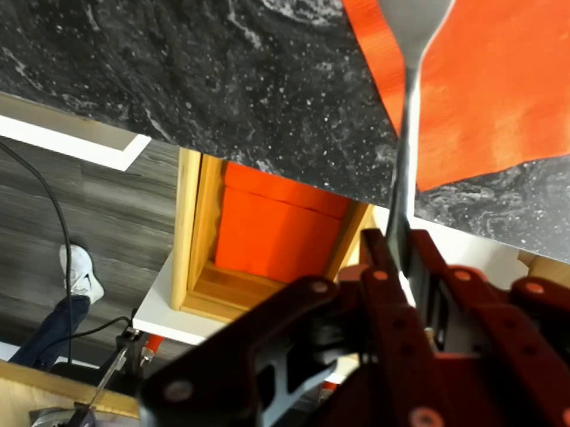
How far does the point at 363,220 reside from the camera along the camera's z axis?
0.397m

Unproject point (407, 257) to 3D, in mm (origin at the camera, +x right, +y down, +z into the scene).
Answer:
(47, 17, 164)

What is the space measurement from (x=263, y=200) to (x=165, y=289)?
169 millimetres

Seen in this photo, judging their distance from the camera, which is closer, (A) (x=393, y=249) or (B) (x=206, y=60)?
(A) (x=393, y=249)

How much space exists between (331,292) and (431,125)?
139 millimetres

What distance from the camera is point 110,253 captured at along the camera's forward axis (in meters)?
1.744

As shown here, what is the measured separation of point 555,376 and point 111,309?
6.874 feet

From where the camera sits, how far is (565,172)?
0.223 metres

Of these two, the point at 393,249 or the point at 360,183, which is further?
the point at 360,183

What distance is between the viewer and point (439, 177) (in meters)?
0.240

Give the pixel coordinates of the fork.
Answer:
(407, 127)

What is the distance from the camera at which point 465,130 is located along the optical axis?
220 millimetres

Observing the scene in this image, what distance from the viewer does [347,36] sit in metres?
0.203

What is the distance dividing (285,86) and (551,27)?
12.4 cm

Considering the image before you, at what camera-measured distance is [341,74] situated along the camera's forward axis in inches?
8.45

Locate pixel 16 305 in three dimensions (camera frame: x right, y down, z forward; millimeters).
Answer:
(-1213, 419, 2078)

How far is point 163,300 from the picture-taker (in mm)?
513

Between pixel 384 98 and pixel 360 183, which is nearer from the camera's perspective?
pixel 384 98

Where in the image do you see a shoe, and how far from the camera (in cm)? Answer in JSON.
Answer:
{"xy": [84, 275], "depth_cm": 177.3}
